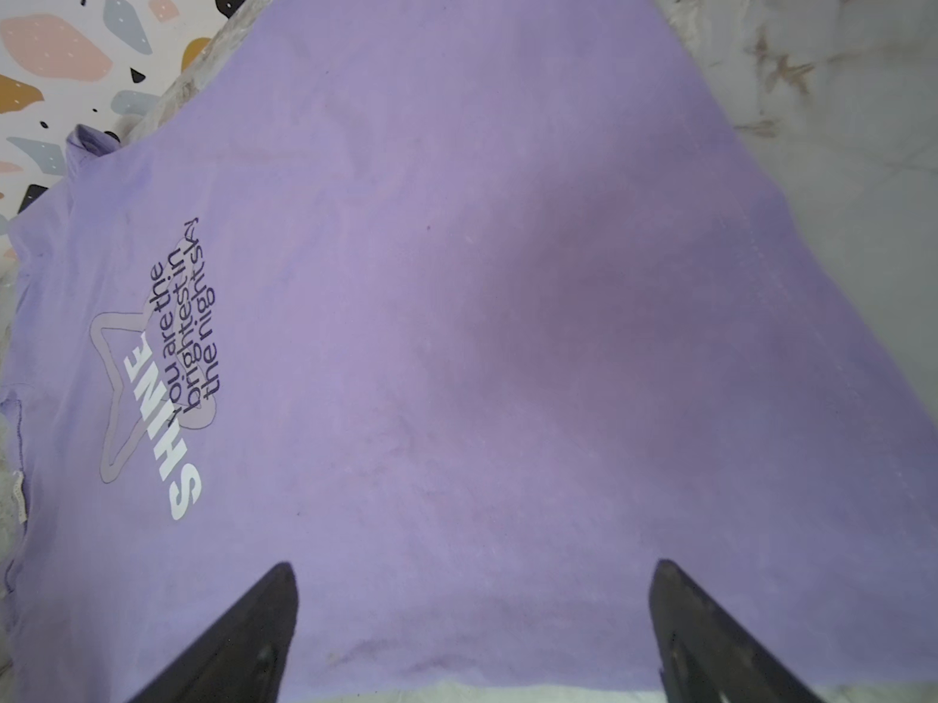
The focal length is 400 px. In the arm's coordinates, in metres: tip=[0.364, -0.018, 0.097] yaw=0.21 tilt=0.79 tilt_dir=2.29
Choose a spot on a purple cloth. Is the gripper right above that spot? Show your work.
Purple cloth: pixel (508, 363)
Going straight down, the gripper lands at: (555, 522)
Error right in the image ≈ -0.018 m
Error up in the image ≈ 0.063 m
Image right, in the arm's axes = (cos(yaw), sin(yaw)) = (cos(0.21), sin(0.21)) = (0.978, 0.208)
Image up, in the arm's axes = (-sin(yaw), cos(yaw)) = (-0.208, 0.978)
Move = error right × image right + error up × image up = -0.018 × (0.978, 0.208) + 0.063 × (-0.208, 0.978) = (-0.031, 0.058) m
Target = tip + move = (0.364, -0.018) + (-0.031, 0.058) = (0.333, 0.040) m
Length of the move = √((-0.031)² + 0.058²) = 0.066 m
Lined up (within 0.02 m)? 0.066 ≥ 0.02, so no
